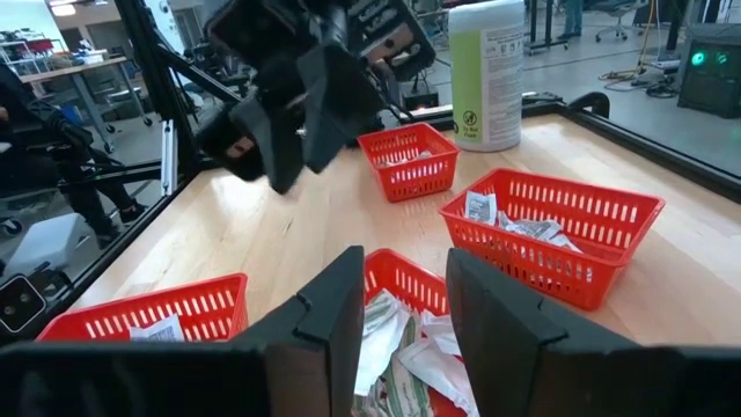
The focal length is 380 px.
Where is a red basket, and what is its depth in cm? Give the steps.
Position in the image: (420, 177)
Edges: (374, 169), (458, 150)
Size in the image = √((458 − 374)² + (169 − 150)²) = 86 px
True size ≈ 10.9 cm
Depth = focal length × true size ÷ size in the image = 380 × 10.9 ÷ 86 = 48.2 cm
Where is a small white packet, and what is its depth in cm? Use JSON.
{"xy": [166, 330], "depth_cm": 28.7}
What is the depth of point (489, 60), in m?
0.536
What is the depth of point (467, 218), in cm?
34.1
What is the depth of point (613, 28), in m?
4.013
